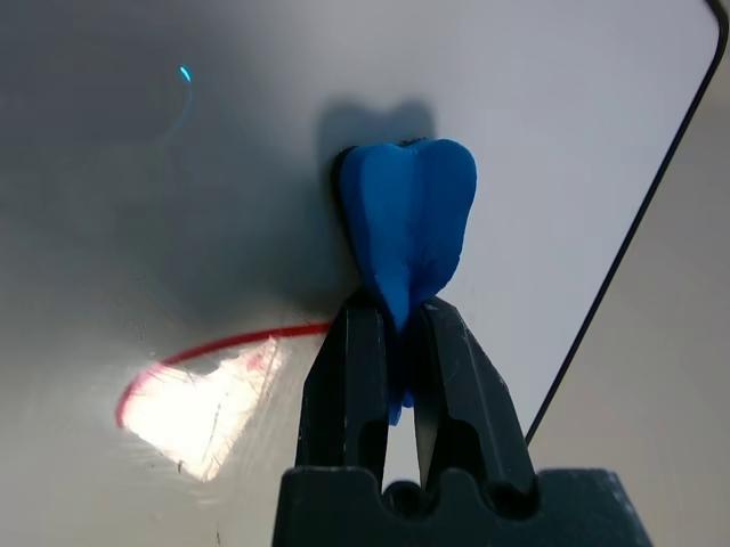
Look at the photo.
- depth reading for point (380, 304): 11 cm
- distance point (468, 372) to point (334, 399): 3 cm
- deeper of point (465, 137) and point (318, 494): point (465, 137)
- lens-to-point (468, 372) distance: 9 cm
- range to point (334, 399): 9 cm
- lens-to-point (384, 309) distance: 11 cm
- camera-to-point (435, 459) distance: 9 cm
